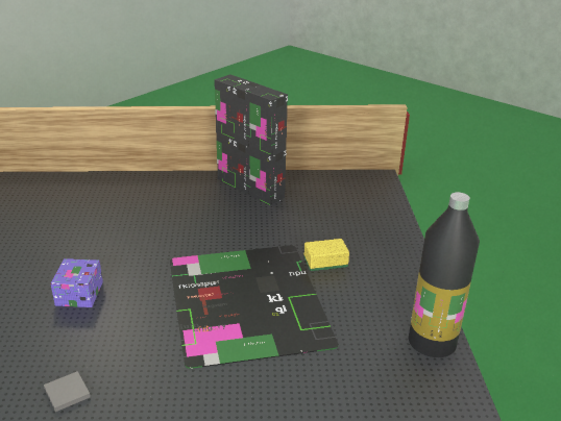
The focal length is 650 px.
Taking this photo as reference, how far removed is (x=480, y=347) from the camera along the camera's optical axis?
2.242 metres

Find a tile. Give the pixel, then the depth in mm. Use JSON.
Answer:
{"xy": [67, 391], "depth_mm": 1082}

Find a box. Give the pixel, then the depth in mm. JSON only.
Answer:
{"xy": [251, 138], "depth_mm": 1595}

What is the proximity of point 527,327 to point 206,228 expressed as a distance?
1.361 meters

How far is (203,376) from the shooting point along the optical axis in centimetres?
113.4

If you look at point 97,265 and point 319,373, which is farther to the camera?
point 97,265

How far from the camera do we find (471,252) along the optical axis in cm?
108.2

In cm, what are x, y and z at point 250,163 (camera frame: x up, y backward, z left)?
(11.9, -163.3, 7.5)

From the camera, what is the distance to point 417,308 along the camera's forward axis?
3.845 ft

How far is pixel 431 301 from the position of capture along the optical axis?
1137mm

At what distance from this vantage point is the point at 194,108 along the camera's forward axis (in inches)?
67.12

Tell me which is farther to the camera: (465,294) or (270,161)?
(270,161)

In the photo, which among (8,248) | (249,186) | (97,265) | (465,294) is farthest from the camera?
(249,186)

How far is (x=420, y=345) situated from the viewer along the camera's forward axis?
1193 millimetres

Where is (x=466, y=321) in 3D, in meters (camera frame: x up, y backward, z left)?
(-0.396, -2.356, -0.663)

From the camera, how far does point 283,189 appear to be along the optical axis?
1658 mm

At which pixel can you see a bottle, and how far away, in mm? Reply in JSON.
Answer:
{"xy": [444, 280], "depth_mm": 1105}

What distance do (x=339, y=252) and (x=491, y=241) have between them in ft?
5.252

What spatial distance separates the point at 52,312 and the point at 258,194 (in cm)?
60.6

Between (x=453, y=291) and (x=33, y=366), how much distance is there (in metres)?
0.747

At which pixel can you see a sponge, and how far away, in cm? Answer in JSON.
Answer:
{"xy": [326, 254], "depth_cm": 139.5}
